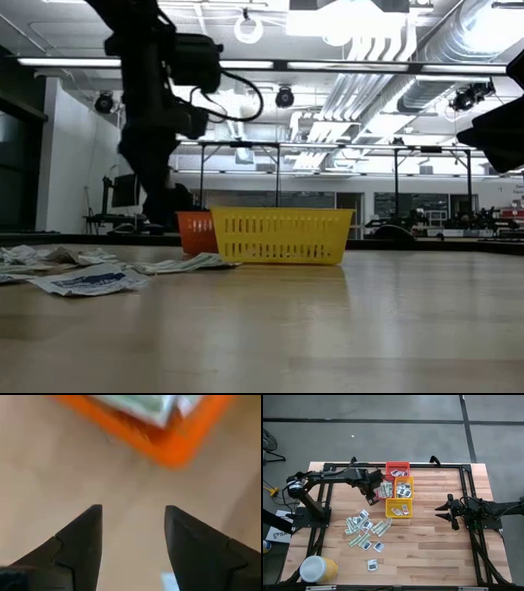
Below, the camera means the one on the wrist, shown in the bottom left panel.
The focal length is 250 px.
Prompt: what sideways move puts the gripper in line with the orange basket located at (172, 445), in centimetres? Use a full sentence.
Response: Compared with the fingertips, the orange basket located at (172, 445) sits off to the side by 2.0 centimetres right.

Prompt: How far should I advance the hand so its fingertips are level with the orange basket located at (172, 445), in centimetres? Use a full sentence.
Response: In the gripper's forward direction, the gap from the tips to the orange basket located at (172, 445) measures 2.6 centimetres.

